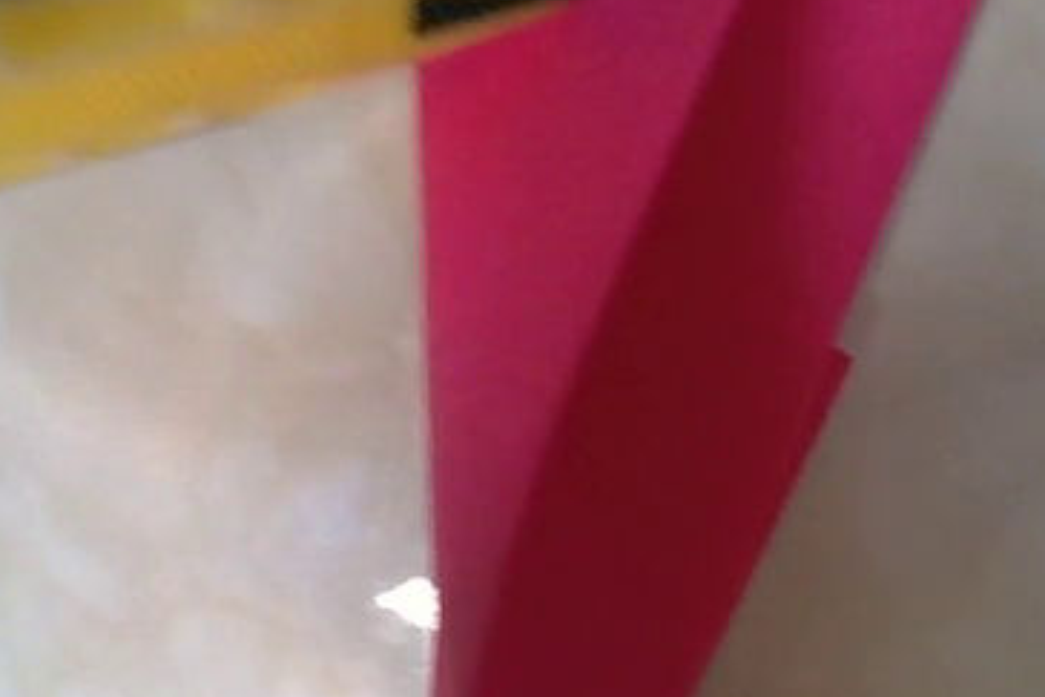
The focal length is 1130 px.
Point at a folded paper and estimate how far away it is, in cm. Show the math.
Position in the image: (615, 511)
Endpoints: (426, 239), (837, 395)
Span in pixels = √((837 - 426)² + (395 - 239)²) = 440 px
True span ≈ 4.2 cm
Distance from the camera = focal length · true span / span in pixels = 1130 · 4.2 / 440 = 10.8 cm
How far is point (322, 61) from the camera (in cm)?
8.5
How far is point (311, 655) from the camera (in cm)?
12.4
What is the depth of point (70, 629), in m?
0.141
